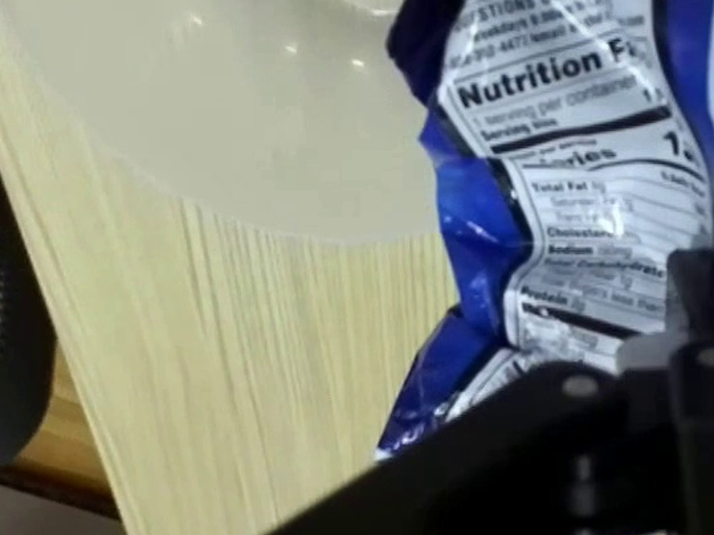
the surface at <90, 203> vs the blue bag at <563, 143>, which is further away The surface at <90, 203>
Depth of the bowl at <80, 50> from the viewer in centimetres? Roughly 35.9 cm
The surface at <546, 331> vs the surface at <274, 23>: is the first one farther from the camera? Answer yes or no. No
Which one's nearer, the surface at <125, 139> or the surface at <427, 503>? The surface at <427, 503>
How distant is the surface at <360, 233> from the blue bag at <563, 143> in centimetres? Roughly 17.9 cm
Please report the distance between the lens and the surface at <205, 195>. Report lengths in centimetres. Roughly 36.3 cm
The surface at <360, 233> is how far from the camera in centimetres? Roughly 34.0 cm
